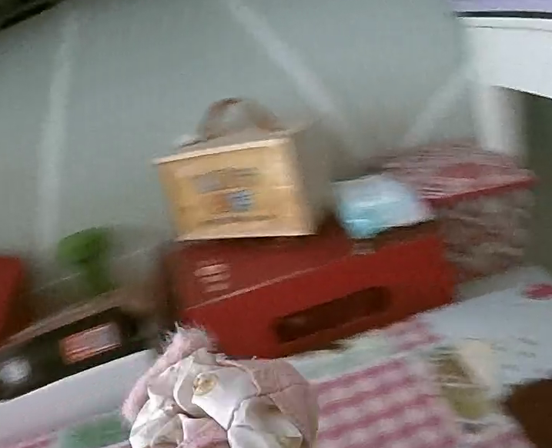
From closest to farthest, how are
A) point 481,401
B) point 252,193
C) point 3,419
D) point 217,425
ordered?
point 217,425 → point 481,401 → point 3,419 → point 252,193

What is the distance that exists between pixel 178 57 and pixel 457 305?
0.522 metres

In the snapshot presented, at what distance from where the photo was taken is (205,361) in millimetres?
143

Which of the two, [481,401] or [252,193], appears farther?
[252,193]

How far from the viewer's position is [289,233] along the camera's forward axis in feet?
2.036

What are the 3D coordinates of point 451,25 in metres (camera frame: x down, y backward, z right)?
(-0.369, -0.749, 0.303)

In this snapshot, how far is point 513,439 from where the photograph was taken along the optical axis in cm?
31.5

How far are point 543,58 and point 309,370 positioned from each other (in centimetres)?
51.9

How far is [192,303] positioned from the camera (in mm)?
542

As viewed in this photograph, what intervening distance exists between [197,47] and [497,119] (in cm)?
47.6

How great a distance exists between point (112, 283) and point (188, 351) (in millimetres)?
660

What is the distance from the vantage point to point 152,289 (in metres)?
0.624

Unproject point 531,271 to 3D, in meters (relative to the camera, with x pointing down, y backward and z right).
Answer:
(0.048, -0.661, 0.396)

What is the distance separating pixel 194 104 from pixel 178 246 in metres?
0.225

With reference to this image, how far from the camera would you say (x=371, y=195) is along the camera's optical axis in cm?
61.8

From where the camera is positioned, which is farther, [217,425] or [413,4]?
[413,4]

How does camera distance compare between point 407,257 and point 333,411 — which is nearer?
point 333,411

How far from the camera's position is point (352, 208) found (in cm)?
60.8

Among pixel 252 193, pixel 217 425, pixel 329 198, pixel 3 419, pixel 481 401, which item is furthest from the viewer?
pixel 329 198

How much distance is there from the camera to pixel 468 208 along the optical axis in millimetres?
632

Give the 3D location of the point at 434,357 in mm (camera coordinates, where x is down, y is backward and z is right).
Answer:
(120, -424, 154)

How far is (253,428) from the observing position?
0.114 meters

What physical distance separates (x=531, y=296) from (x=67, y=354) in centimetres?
52.8
